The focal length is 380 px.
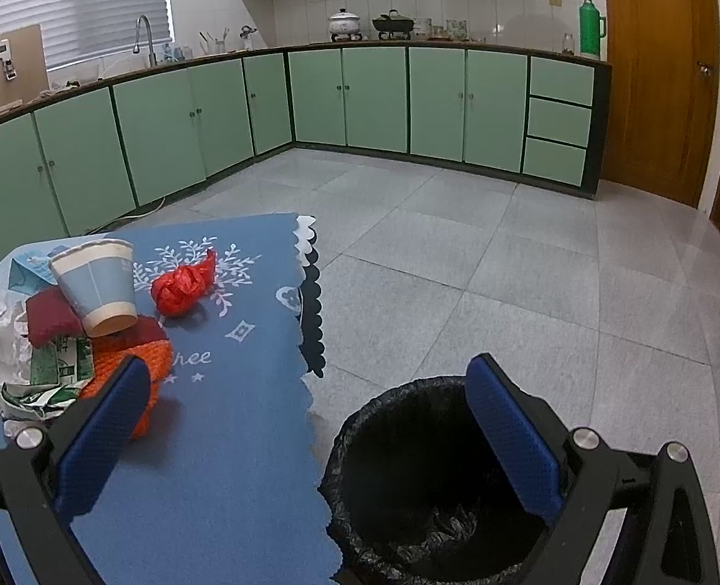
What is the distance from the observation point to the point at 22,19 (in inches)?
39.31

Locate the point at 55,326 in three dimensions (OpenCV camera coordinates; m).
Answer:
(-0.222, 0.032, 0.216)

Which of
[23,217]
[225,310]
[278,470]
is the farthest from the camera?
[23,217]

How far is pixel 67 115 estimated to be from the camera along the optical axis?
118.1 centimetres

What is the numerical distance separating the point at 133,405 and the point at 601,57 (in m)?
2.418

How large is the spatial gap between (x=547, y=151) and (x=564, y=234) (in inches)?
23.07

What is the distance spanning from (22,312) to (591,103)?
2.194m

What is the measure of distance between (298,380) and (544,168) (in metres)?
2.015

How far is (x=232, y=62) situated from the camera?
187.2cm

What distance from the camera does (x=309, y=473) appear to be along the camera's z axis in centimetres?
25.0

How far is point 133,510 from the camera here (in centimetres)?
19.9

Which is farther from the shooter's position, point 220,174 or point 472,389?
point 220,174

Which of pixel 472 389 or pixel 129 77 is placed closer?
pixel 472 389

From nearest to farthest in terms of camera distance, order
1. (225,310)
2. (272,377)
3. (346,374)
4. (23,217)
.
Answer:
(272,377), (225,310), (346,374), (23,217)

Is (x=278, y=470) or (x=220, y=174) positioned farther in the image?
(x=220, y=174)

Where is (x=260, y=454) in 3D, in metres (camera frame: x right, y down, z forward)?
(-0.069, 0.119, 0.254)

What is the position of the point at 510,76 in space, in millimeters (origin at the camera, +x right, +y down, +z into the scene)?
(830, -1089, 1657)

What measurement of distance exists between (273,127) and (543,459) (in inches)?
103.81

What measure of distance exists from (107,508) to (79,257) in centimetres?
20.3

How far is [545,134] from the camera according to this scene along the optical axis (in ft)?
5.709

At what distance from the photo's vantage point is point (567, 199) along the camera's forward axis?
1793mm

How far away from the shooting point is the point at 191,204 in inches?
73.42

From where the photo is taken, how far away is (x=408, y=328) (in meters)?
1.084
